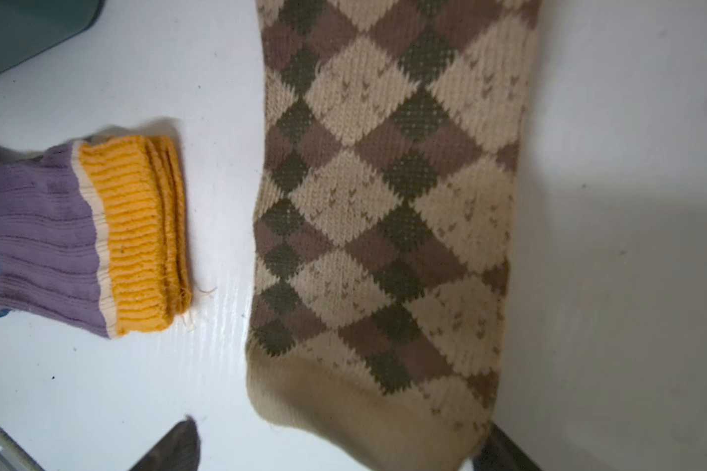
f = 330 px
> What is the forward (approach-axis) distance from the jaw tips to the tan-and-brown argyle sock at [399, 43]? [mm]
49 mm
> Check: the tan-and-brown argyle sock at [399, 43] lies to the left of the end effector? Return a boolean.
False
